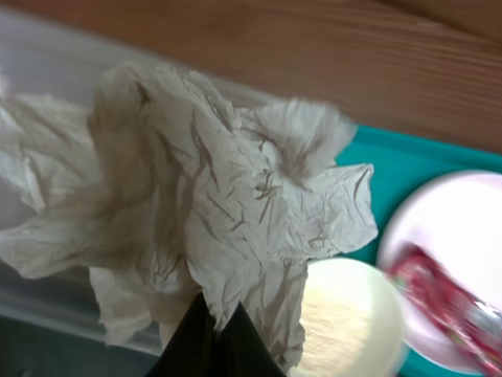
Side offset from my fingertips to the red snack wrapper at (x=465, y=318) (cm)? 23.0 right
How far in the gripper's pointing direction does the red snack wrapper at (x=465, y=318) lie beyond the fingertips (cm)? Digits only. 15.6
